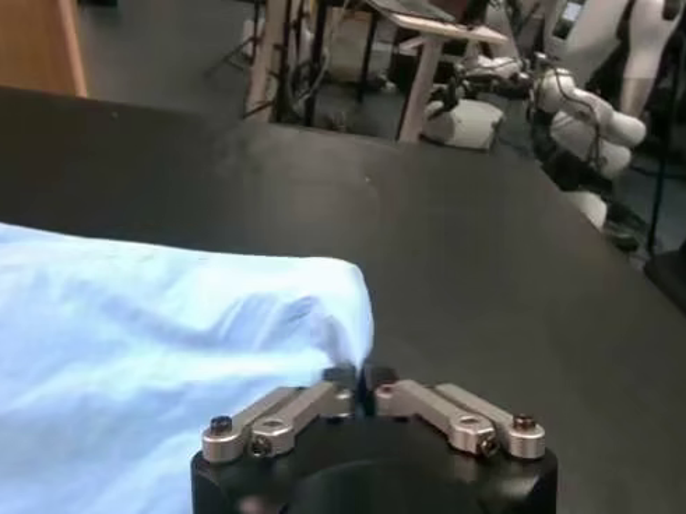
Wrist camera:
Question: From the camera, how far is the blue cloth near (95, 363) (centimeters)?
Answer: 23.3

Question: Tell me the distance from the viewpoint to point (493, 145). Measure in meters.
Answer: 2.946

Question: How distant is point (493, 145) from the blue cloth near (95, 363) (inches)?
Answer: 118.9

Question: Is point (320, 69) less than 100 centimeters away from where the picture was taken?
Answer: no

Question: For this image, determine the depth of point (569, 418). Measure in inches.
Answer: 11.0

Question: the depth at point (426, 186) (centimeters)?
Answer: 49.5

